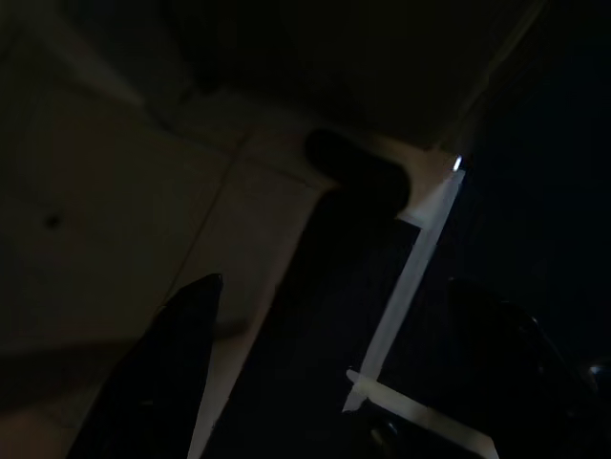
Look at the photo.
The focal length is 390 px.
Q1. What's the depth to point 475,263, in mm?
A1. About 527 mm

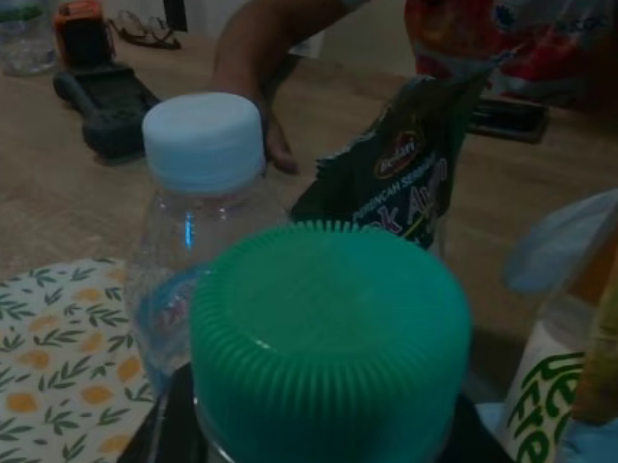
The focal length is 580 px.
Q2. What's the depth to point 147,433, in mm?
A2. About 71 mm

